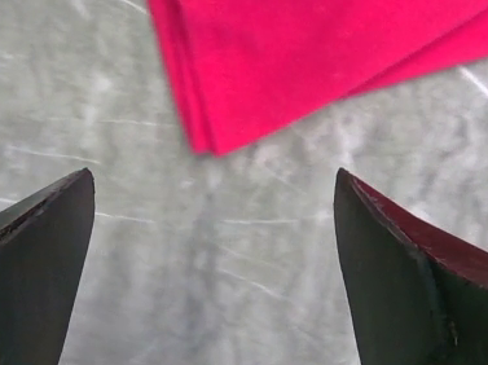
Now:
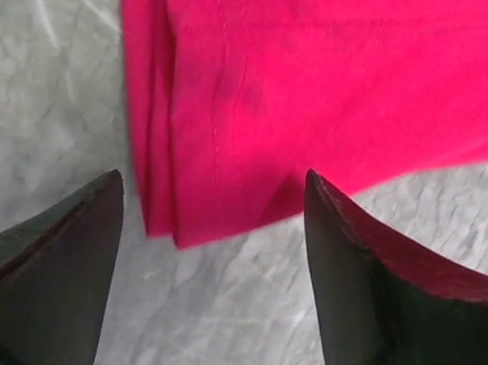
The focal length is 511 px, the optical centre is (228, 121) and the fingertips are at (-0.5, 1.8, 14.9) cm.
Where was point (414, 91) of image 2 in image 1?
[368, 13]
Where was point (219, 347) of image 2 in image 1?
[260, 248]
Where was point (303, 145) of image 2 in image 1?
[293, 68]
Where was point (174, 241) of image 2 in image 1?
[211, 151]
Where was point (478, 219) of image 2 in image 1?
[462, 109]
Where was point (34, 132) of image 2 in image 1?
[83, 81]
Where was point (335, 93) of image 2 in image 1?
[307, 26]
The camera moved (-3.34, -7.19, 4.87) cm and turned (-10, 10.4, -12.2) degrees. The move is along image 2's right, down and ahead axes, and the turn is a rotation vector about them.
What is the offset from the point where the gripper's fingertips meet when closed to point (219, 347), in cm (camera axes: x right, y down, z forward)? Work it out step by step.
Same point in image 1: (260, 248)
Lens distortion: small
With the camera's turn undone = (260, 248) rotated by (10, -10.4, 12.2) degrees = (150, 151)
Disparity in y = 151 - 347 = -196 px
Pixels from centre = 151 - 121 = 30 px
Depth = (focal length * move down - pixels from centre * move ahead) / disparity = (511 * (-7.19) - 30 * 4.87) / (-196) = (-3674.09 - 146.1) / (-196) = -3820.19 / (-196) = 19.5 cm
Right of the camera = (x - centre x) * depth / focal length = (219 - 228) * 19.5 / 511 = -0.3 cm
Down from the camera = (y - centre y) * depth / focal length = (347 - 121) * 19.5 / 511 = 8.6 cm
From the fingertips = (right, down, depth) - fingertips = (-0.3, 8.6, 19.5) - (-0.5, 1.8, 14.9) = (0.2, 6.8, 4.6) cm
Would the fingertips close on that exact spot? no
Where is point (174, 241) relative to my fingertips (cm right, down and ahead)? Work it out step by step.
Same point in image 1: (211, 151)
Lens distortion: small
With the camera's turn undone = (211, 151) rotated by (10, -10.4, 12.2) degrees = (120, 47)
Disparity in y = 47 - 241 = -194 px
Pixels from centre = 47 - 121 = -74 px
Depth = (focal length * move down - pixels from centre * move ahead) / disparity = (511 * (-7.19) - (-74) * 4.87) / (-194) = (-3674.09 - (-360.38)) / (-194) = -3313.71 / (-194) = 17.1 cm
Right of the camera = (x - centre x) * depth / focal length = (174 - 228) * 17.1 / 511 = -1.8 cm
Down from the camera = (y - centre y) * depth / focal length = (241 - 121) * 17.1 / 511 = 4.0 cm
From the fingertips = (right, down, depth) - fingertips = (-1.8, 4.0, 17.1) - (-0.5, 1.8, 14.9) = (-1.3, 2.2, 2.2) cm
Would the fingertips close on that exact spot? no
